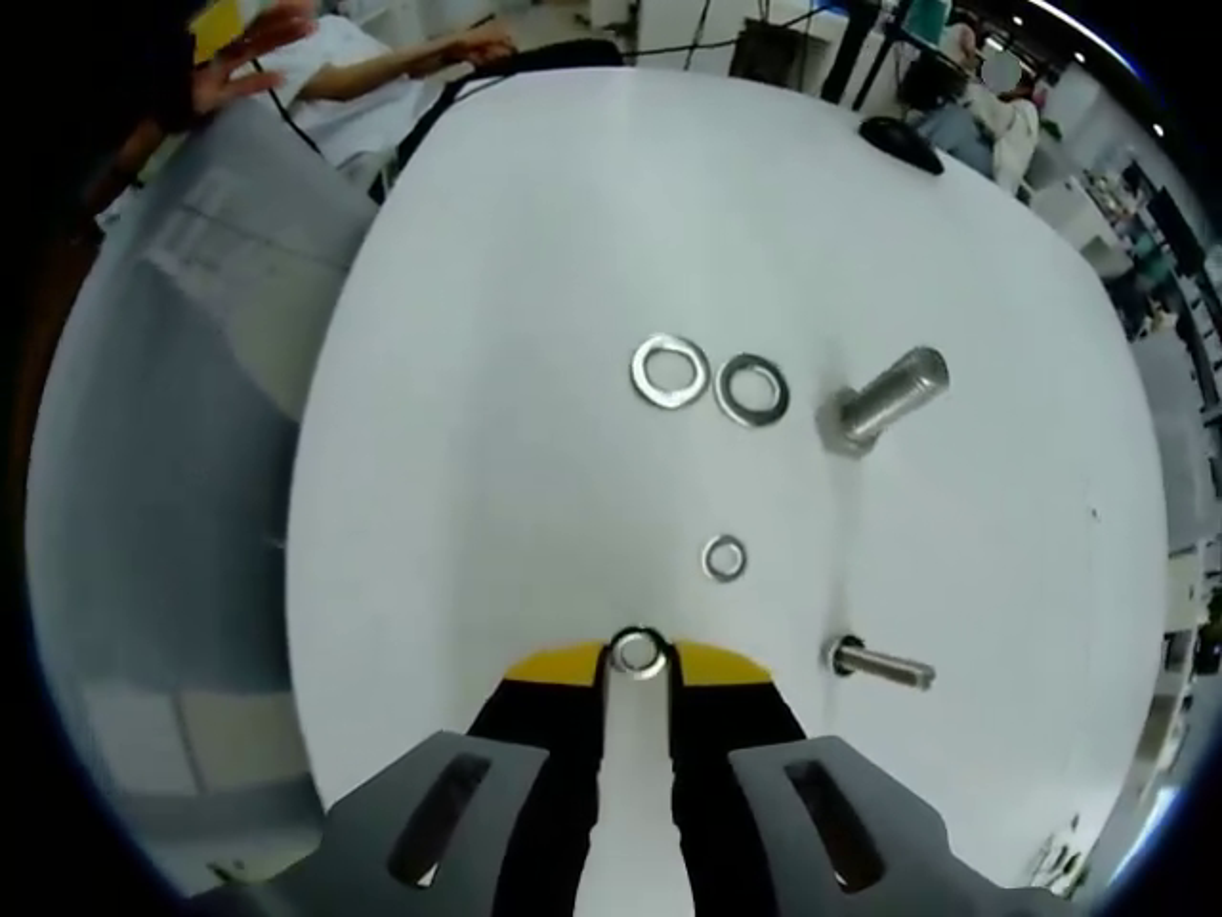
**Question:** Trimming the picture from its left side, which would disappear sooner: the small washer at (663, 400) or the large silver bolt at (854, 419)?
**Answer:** the small washer

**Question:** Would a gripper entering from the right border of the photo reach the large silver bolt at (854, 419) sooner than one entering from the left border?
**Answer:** yes

